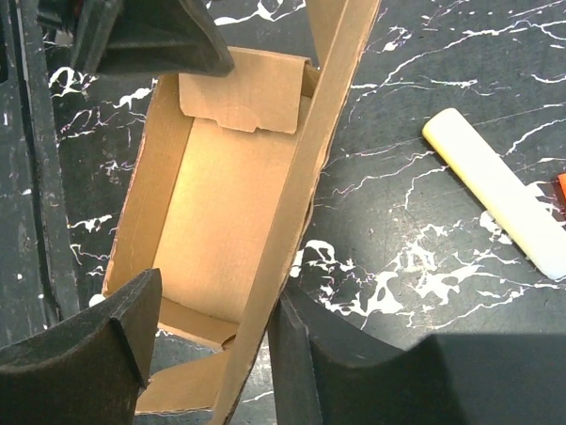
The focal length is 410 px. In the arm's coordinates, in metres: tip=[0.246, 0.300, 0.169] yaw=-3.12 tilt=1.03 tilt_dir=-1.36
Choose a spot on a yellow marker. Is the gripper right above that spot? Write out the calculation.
Yellow marker: pixel (542, 239)
Spot straight below the gripper: (281, 278)
Offset right in the picture ~ 0.156 m
Offset up in the picture ~ 0.021 m
Picture right, in the arm's axes = (cos(yaw), sin(yaw)) = (cos(-3.12), sin(-3.12)) = (-1.000, -0.022)
Picture up, in the arm's axes = (-sin(yaw), cos(yaw)) = (0.022, -1.000)
Move = offset right * picture right + offset up * picture up = 0.156 * (-1.000, -0.022) + 0.021 * (0.022, -1.000) = (-0.156, -0.024) m
New position = tip + move = (0.246, 0.300) + (-0.156, -0.024) = (0.090, 0.276) m
Length of the move = sqrt((-0.156)**2 + (-0.024)**2) = 0.158 m
Lined up (within 0.02 m)? 0.158 >= 0.02, so no
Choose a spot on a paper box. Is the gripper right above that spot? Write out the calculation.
Paper box: pixel (238, 135)
Spot straight below the gripper: (281, 278)
Offset right in the picture ~ -0.029 m
Offset up in the picture ~ 0.106 m
Picture right, in the arm's axes = (cos(yaw), sin(yaw)) = (cos(-3.12), sin(-3.12)) = (-1.000, -0.022)
Picture up, in the arm's axes = (-sin(yaw), cos(yaw)) = (0.022, -1.000)
Move = offset right * picture right + offset up * picture up = -0.029 * (-1.000, -0.022) + 0.106 * (0.022, -1.000) = (0.031, -0.105) m
New position = tip + move = (0.246, 0.300) + (0.031, -0.105) = (0.277, 0.195) m
Length of the move = sqrt(0.031**2 + (-0.105)**2) = 0.109 m
Lined up (within 0.02 m)? 0.109 >= 0.02, so no
